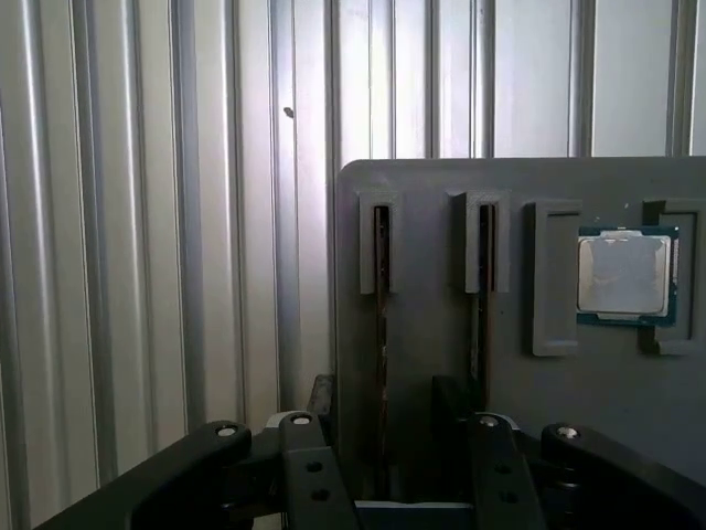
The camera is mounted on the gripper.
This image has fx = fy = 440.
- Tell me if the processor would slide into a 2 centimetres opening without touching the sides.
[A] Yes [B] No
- B
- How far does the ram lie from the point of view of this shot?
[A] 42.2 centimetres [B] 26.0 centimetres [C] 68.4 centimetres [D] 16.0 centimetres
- D
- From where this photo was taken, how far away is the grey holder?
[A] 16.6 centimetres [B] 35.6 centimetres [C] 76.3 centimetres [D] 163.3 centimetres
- A
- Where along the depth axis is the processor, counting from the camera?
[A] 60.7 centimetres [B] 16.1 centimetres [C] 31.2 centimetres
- B
